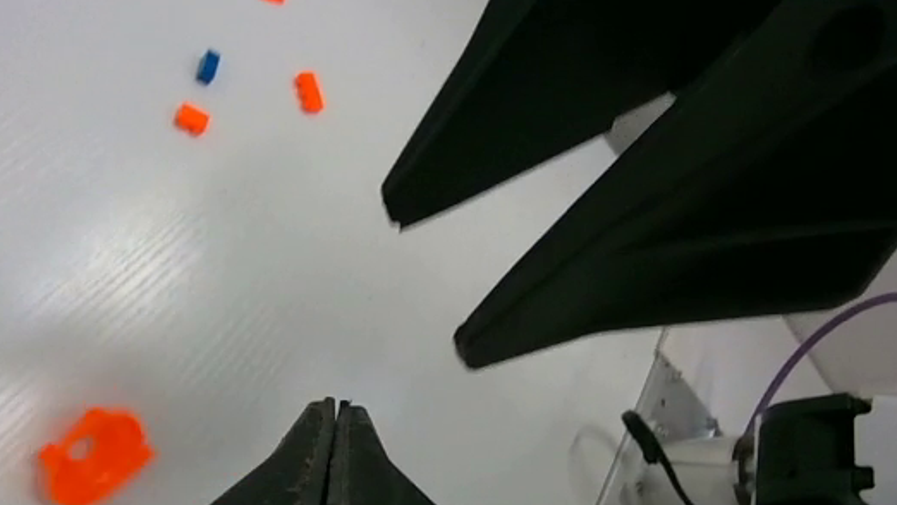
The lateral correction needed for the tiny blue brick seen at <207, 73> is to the left.
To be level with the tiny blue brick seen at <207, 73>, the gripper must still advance 27.5 cm.
